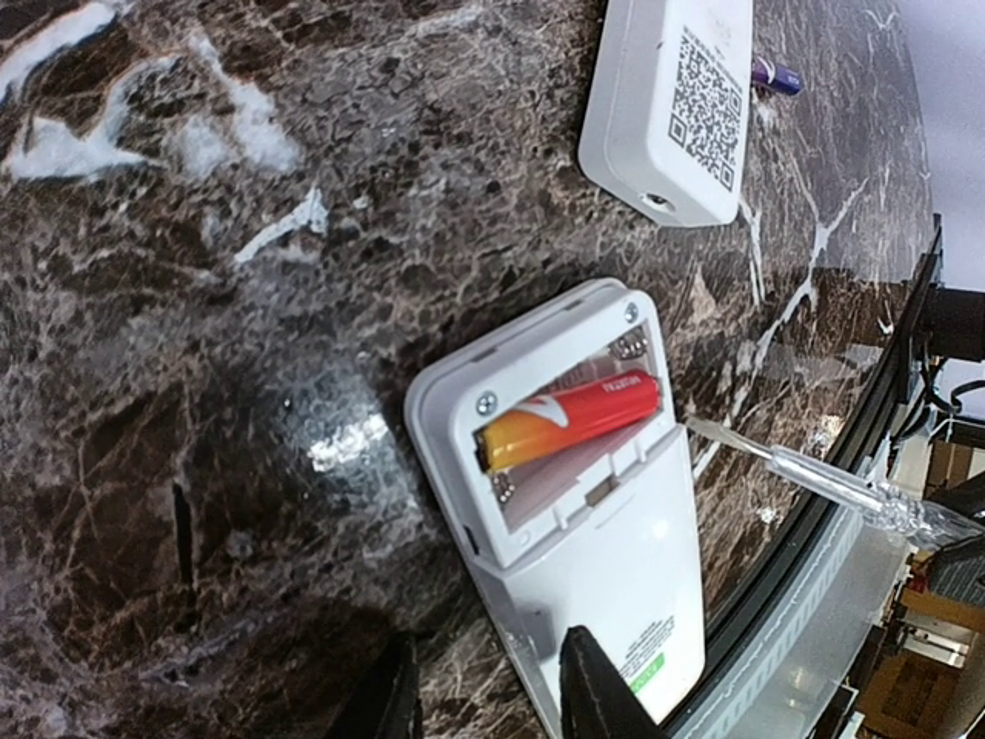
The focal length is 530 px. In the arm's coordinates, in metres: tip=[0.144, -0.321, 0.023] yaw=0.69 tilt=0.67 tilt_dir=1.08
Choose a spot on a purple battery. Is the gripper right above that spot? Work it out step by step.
Purple battery: pixel (771, 76)
Going straight down, the gripper lands at: (455, 621)
Error right in the picture ≈ 0.113 m
Error up in the picture ≈ 0.137 m
Picture right, in the arm's axes = (cos(yaw), sin(yaw)) = (cos(0.69), sin(0.69)) = (0.771, 0.637)
Picture up, in the arm's axes = (-sin(yaw), cos(yaw)) = (-0.637, 0.771)
Move = error right × picture right + error up × picture up = 0.113 × (0.771, 0.637) + 0.137 × (-0.637, 0.771) = (0.000, 0.178) m
Goal = tip + move = (0.144, -0.321) + (0.000, 0.178) = (0.144, -0.143) m
Length of the move = √(0.000² + 0.178²) = 0.178 m
Lined up (within 0.02 m)? 0.178 ≥ 0.02, so no
